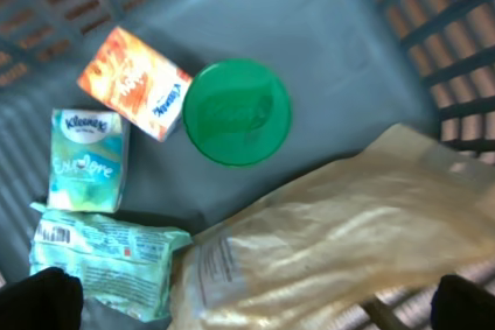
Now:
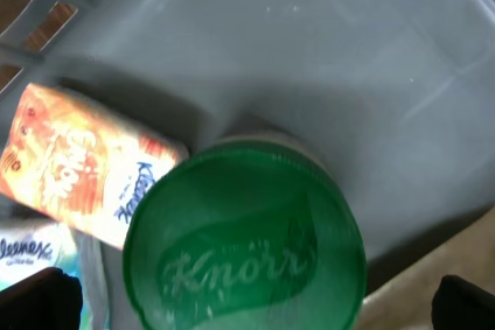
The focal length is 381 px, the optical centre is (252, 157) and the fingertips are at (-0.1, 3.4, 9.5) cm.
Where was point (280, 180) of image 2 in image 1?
[259, 74]
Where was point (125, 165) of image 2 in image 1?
[165, 83]
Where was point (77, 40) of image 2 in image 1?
[146, 11]
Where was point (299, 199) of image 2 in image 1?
[267, 84]
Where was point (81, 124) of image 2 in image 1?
[144, 54]
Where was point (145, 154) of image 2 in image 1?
[179, 78]
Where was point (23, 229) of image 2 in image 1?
[91, 111]
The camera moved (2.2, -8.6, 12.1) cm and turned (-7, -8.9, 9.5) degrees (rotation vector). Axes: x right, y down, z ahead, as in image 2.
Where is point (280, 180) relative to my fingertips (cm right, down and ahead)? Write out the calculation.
Match in image 1: (259, 74)
Lens distortion: small
With the camera's turn undone = (259, 74) rotated by (7, 8.9, -9.5) degrees = (301, 17)
Disparity in y = 17 - 180 = -163 px
Pixels from centre = 17 - 157 = -140 px
Depth = (focal length * move down - pixels from centre * move ahead) / disparity = (381 * (-8.6) - (-140) * 12.1) / (-163) = (-3276.6 - (-1694)) / (-163) = -1582.6 / (-163) = 9.7 cm
Right of the camera = (x - centre x) * depth / focal length = (280 - 252) * 9.7 / 381 = 0.7 cm
Down from the camera = (y - centre y) * depth / focal length = (180 - 157) * 9.7 / 381 = 0.6 cm
Offset = (right, down, depth) - fingertips = (0.7, 0.6, 9.7) - (-0.1, 3.4, 9.5) = (0.8, -2.8, 0.2) cm
Would the fingertips close on that exact spot? no
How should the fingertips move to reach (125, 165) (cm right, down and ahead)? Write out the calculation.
Match in image 1: (165, 83)
Lens distortion: small
With the camera's turn undone = (165, 83) rotated by (7, 8.9, -9.5) degrees = (209, 47)
Disparity in y = 47 - 165 = -118 px
Pixels from centre = 47 - 157 = -110 px
Depth = (focal length * move down - pixels from centre * move ahead) / disparity = (381 * (-8.6) - (-110) * 12.1) / (-118) = (-3276.6 - (-1331)) / (-118) = -1945.6 / (-118) = 16.5 cm
Right of the camera = (x - centre x) * depth / focal length = (125 - 252) * 16.5 / 381 = -5.5 cm
Down from the camera = (y - centre y) * depth / focal length = (165 - 157) * 16.5 / 381 = 0.3 cm
Offset = (right, down, depth) - fingertips = (-5.5, 0.3, 16.5) - (-0.1, 3.4, 9.5) = (-5.4, -3.1, 7.0) cm
Would the fingertips close on that exact spot? no
